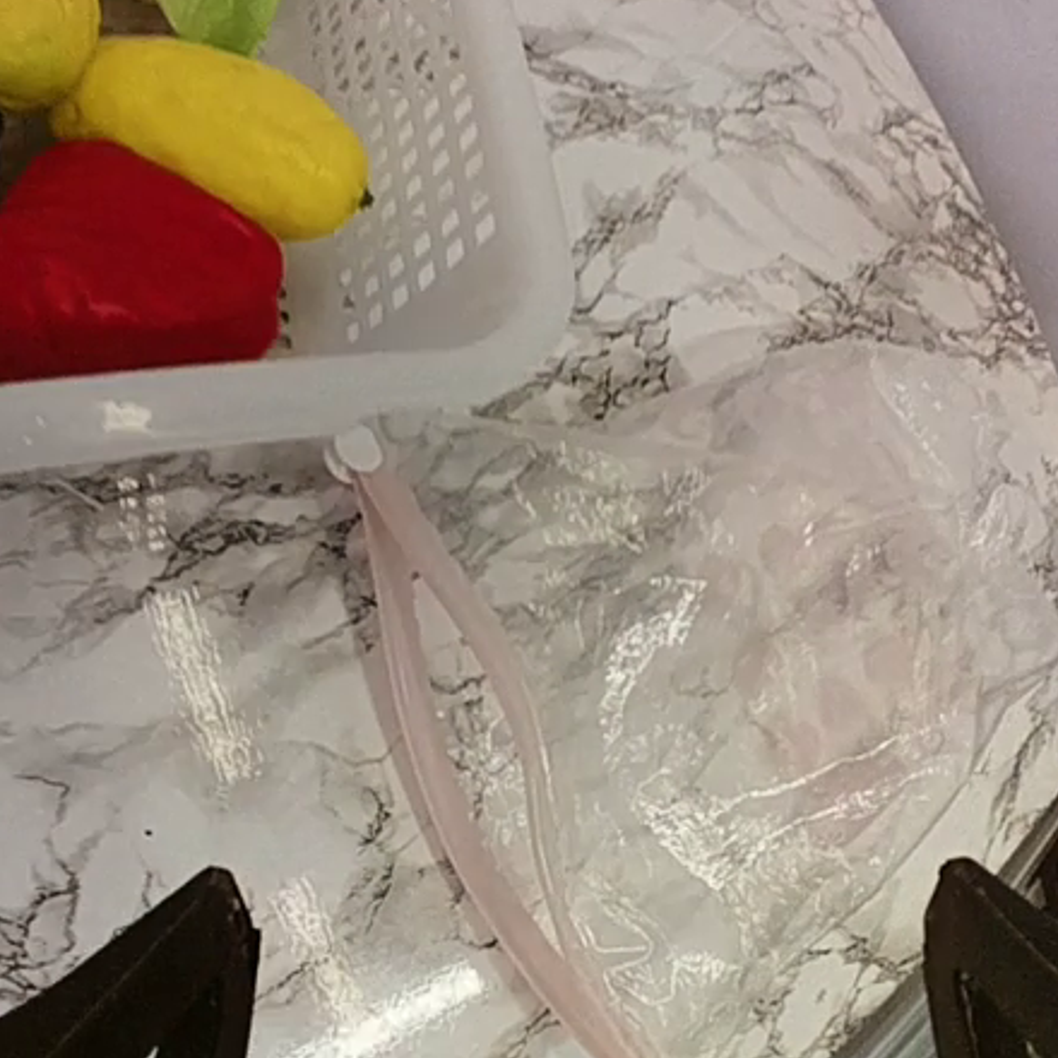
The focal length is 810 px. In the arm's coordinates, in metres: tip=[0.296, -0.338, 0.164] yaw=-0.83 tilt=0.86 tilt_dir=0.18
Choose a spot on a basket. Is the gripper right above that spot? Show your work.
Basket: at (421, 99)
Going straight down, the gripper lands at: (307, 796)
Error right in the image ≈ 0.002 m
Error up in the image ≈ 0.205 m
Image right, in the arm's axes = (cos(yaw), sin(yaw)) = (cos(-0.83), sin(-0.83)) = (0.675, -0.738)
Image up, in the arm's axes = (-sin(yaw), cos(yaw)) = (0.738, 0.675)
Move = error right * image right + error up * image up = 0.002 * (0.675, -0.738) + 0.205 * (0.738, 0.675) = (0.153, 0.137) m
Goal = tip + move = (0.296, -0.338) + (0.153, 0.137) = (0.449, -0.201) m
Length of the move = sqrt(0.153^2 + 0.137^2) = 0.205 m
Lined up (within 0.02 m)? 0.205 >= 0.02, so no
